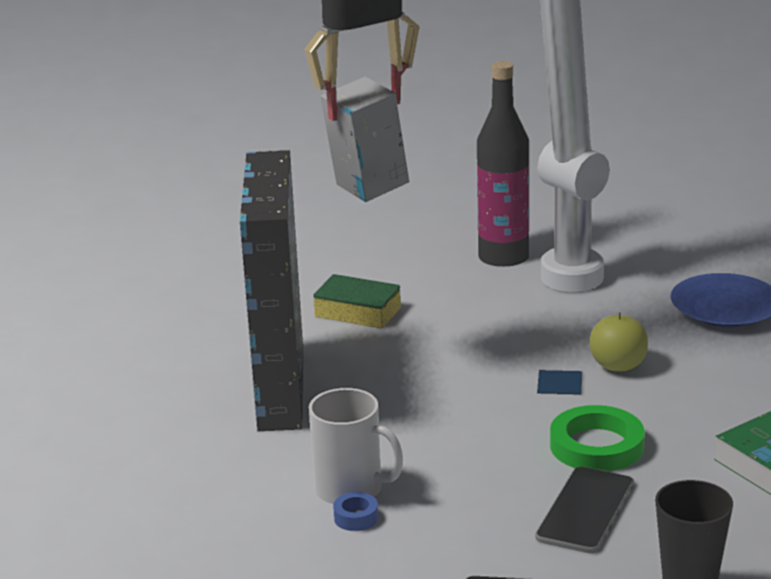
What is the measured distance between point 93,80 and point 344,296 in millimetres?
1103

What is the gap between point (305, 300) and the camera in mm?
2533

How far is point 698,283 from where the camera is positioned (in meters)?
2.502

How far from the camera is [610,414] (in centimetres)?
218.5

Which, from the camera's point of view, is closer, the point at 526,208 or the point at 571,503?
the point at 571,503

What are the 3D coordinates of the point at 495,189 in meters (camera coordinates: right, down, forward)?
(0.159, -0.144, 2.547)

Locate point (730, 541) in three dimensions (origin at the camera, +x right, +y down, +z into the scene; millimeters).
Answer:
(386, 282, 1982)

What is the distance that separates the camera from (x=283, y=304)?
214.1 centimetres

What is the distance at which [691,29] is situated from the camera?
11.433 ft

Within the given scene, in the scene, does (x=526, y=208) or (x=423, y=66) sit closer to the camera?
(x=526, y=208)

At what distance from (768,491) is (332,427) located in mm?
516

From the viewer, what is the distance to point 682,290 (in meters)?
2.483

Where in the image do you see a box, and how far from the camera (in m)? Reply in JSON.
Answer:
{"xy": [272, 289], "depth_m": 2.131}

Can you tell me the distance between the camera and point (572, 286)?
251.3 centimetres

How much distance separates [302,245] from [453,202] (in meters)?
0.273

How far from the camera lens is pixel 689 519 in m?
1.911

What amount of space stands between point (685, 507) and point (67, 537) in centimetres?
70.4

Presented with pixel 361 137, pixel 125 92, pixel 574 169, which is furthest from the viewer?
pixel 125 92
